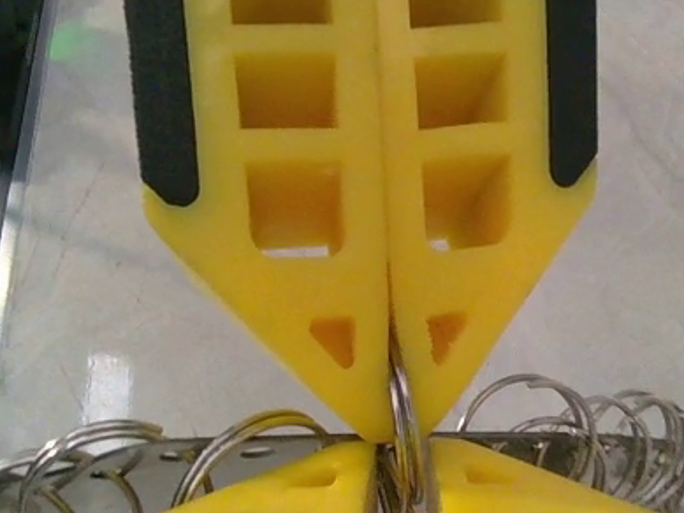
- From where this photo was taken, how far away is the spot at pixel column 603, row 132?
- 39.2 cm
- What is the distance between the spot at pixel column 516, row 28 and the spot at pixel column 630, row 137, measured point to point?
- 35.2 cm
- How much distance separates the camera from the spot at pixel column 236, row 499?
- 7.6 cm
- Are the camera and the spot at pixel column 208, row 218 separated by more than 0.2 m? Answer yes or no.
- No
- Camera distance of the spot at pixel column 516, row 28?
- 7.4 cm
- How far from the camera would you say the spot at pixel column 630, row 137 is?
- 38.9 cm
